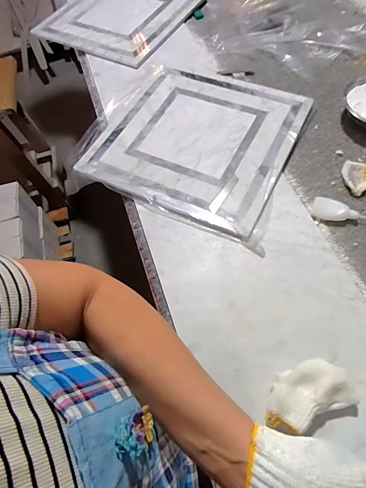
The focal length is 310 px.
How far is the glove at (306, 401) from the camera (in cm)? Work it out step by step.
Opposite edges: (265, 421), (346, 375)
Physical size ≈ 13.0 cm
Apparent size = √((346 - 265)² + (421 - 375)²) = 93 px
Distance from the camera = focal length × physical size / apparent size = 310 × 13.0 / 93 = 43.3 cm
